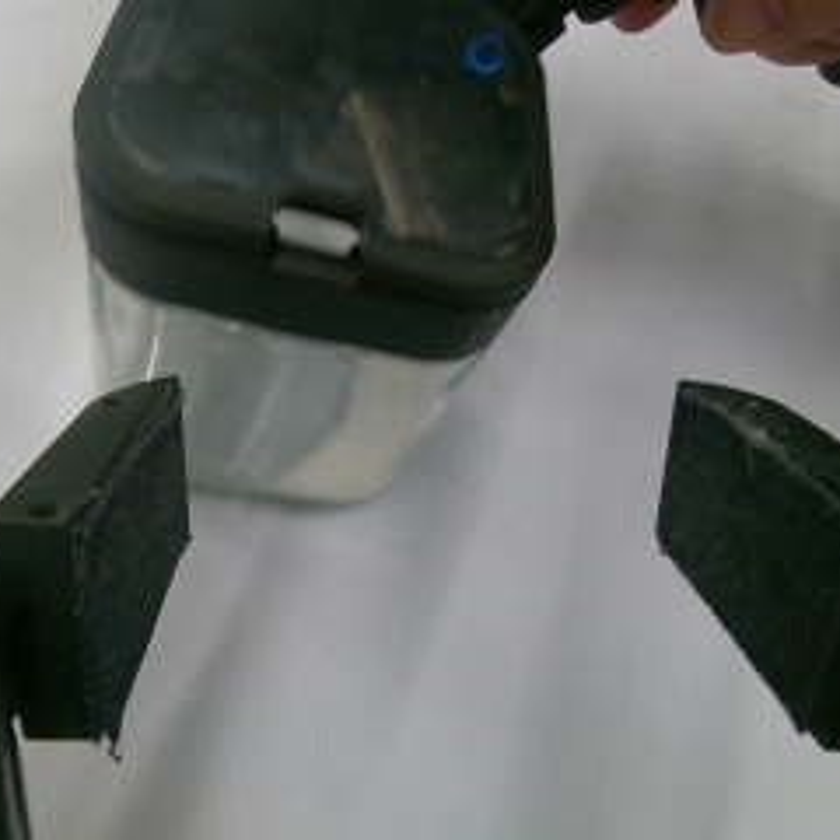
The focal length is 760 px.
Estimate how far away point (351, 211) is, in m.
0.112
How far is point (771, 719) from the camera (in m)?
0.186
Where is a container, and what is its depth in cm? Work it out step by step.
Location: (316, 159)
Edge pixels: (89, 250), (547, 250)
Apparent size = 547 − 89 = 458 px
Real size ≈ 7.1 cm
Distance from the camera = focal length × real size / apparent size = 760 × 7.1 / 458 = 11.8 cm
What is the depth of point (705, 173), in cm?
28.2
